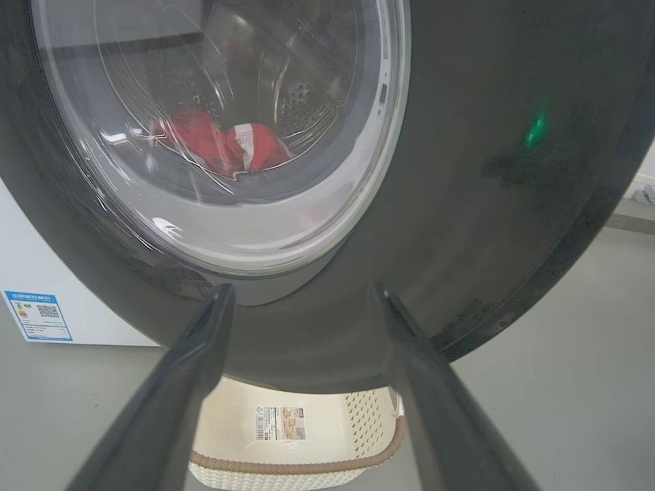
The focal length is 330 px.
the paper label near (280, 423) depth estimate (m):
0.524
the point at (321, 436) depth estimate (m):
0.524
the point at (649, 313) depth estimate (m):
1.118
